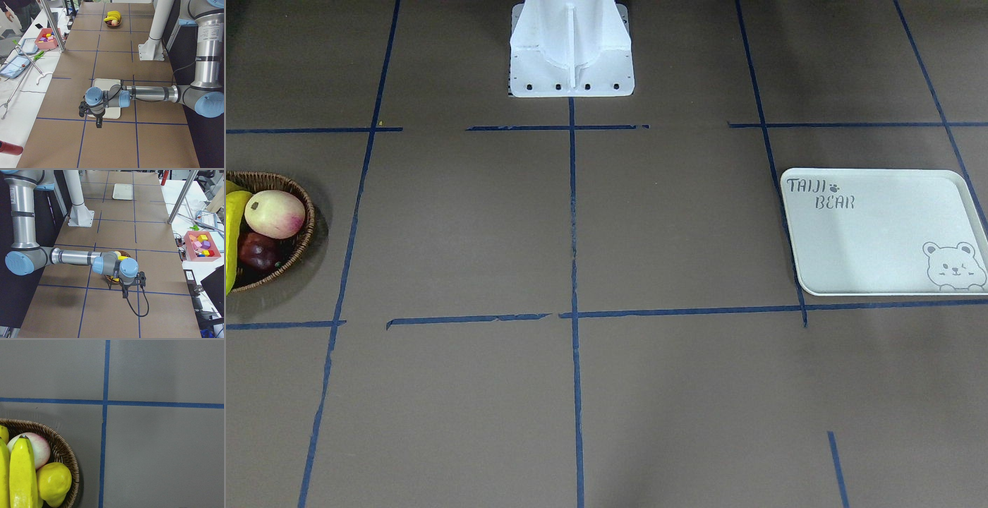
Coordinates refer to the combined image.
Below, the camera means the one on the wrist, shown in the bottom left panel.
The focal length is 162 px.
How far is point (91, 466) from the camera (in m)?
0.366
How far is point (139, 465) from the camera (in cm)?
35.9
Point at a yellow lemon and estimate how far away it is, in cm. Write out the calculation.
Pixel: (53, 481)
Edge pixels: (37, 486), (71, 483)
Size in pixels = √((71 - 37)² + (486 - 483)²) = 34 px
Real size ≈ 6.1 cm
Distance from the camera = focal length · real size / size in pixels = 162 · 6.1 / 34 = 29.1 cm
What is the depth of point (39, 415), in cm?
37.4
